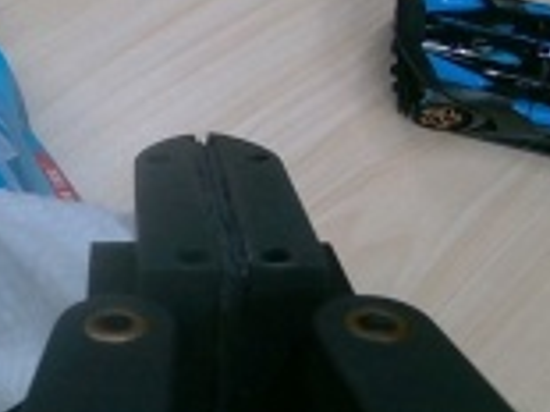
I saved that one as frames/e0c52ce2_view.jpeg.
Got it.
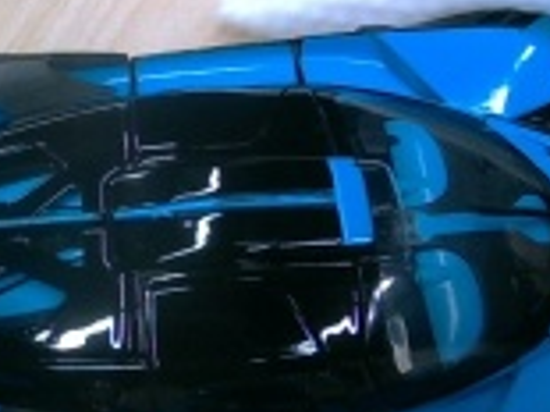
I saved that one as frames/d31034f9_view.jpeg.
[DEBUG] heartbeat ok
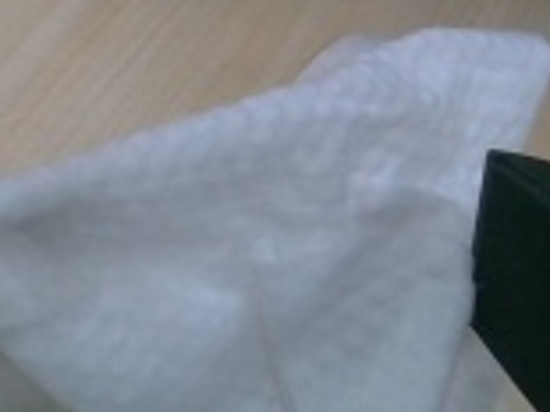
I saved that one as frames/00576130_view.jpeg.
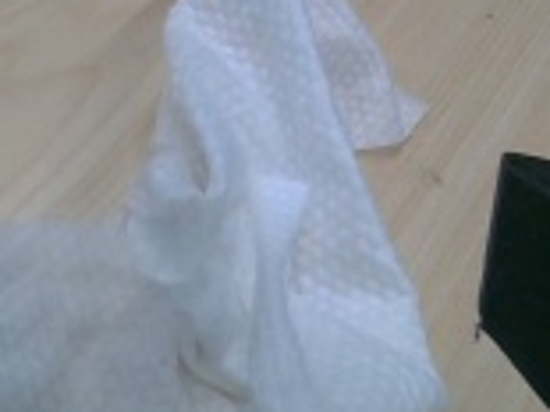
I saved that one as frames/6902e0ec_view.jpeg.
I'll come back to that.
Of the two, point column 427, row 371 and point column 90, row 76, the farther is point column 90, row 76.
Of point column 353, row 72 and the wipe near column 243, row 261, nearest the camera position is the wipe near column 243, row 261.
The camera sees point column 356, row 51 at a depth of 21 centimeters.
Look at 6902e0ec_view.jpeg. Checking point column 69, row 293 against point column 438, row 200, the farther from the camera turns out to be point column 438, row 200.
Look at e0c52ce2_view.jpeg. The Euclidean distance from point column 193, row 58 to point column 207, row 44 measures 1 centimeter.
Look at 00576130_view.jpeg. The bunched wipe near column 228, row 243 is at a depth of 10 centimeters.
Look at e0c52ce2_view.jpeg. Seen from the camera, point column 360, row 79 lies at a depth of 35 centimeters.
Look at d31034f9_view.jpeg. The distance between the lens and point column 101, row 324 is 8 centimeters.
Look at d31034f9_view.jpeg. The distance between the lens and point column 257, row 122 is 9 centimeters.
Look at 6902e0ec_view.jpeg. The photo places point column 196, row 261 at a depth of 14 centimeters.
